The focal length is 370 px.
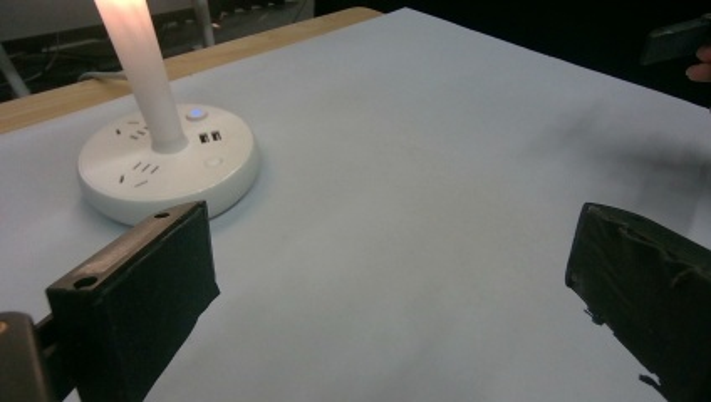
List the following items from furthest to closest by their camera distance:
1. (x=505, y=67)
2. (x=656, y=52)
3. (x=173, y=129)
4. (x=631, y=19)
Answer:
(x=631, y=19)
(x=505, y=67)
(x=656, y=52)
(x=173, y=129)

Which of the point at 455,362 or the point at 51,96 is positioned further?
the point at 51,96

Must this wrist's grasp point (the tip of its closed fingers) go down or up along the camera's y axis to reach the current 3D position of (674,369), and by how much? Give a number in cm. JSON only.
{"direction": "down", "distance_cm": 2.2}

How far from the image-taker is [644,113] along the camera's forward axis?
0.413m

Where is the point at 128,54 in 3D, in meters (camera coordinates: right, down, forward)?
(-0.126, -0.082, 0.200)

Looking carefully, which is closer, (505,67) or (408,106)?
(408,106)

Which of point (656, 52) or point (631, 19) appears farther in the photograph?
point (631, 19)

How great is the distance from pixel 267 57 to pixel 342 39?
0.115 metres

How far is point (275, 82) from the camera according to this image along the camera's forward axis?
0.391 meters

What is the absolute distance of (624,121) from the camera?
397 mm

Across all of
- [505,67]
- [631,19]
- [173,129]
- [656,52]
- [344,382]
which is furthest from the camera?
[631,19]

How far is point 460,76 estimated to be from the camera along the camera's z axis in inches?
17.40

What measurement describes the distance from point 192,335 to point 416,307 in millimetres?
125

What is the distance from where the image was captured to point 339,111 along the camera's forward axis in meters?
0.361

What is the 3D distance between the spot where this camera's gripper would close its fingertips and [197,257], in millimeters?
55

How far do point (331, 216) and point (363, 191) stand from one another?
3.7cm

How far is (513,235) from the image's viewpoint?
0.864 feet

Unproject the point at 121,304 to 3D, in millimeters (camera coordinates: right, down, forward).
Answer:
(-40, 17, 61)

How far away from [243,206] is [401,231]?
11.3 cm

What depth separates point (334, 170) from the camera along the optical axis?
0.975ft

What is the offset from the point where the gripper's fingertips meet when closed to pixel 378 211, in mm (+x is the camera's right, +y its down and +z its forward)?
(7, 0, 154)

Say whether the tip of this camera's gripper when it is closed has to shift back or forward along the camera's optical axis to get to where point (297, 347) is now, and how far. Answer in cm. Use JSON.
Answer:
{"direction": "forward", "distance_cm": 7.9}

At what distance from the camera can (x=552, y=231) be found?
10.57 inches

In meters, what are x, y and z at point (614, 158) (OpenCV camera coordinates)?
(0.247, -0.041, 0.345)

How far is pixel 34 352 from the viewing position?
50 millimetres

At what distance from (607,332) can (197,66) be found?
1.488ft

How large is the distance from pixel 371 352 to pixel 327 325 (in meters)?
0.028
